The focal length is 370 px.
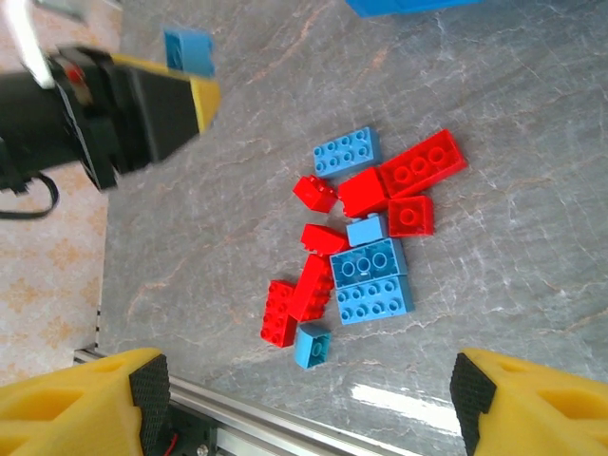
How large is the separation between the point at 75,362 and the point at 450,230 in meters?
0.728

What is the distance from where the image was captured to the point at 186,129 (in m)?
0.236

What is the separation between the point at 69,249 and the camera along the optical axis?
27.48 inches

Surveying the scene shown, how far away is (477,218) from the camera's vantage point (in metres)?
0.295

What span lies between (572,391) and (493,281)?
23.4 centimetres

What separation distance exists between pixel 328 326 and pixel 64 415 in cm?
32.1

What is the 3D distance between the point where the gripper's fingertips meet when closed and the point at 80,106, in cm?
17.7

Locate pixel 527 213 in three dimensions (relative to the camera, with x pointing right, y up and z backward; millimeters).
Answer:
(164, 9, -275)

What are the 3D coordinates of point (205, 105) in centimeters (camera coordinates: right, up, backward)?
(-6.7, 7.8, -24.3)

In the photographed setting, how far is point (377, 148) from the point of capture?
0.346 m

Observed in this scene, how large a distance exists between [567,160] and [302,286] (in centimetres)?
23.6

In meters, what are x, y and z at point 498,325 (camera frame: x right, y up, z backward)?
(0.144, -0.076, -0.280)

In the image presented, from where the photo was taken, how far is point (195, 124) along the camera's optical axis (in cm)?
23.9

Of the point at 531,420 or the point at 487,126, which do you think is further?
the point at 487,126

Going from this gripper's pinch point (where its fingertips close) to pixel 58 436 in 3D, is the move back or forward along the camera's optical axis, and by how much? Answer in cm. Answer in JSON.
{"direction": "back", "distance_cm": 3.8}

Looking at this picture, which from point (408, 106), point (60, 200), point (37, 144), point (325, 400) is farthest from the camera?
point (60, 200)

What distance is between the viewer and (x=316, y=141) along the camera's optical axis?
15.73 inches

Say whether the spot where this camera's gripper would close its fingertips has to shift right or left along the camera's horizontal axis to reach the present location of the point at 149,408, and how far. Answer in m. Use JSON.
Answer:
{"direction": "left", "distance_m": 0.036}

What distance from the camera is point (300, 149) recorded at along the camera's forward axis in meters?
0.411

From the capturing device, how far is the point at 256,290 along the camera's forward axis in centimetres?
43.2

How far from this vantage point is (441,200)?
0.314 metres

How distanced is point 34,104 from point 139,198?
440 millimetres

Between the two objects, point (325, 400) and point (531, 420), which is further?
point (325, 400)

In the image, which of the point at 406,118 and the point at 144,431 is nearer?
the point at 144,431

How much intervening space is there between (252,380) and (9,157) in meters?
0.329

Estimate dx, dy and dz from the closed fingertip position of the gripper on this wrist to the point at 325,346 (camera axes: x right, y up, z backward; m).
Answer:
(0.017, -0.084, -0.271)

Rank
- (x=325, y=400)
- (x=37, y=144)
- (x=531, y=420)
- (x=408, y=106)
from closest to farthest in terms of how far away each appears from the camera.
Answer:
(x=531, y=420) → (x=37, y=144) → (x=408, y=106) → (x=325, y=400)
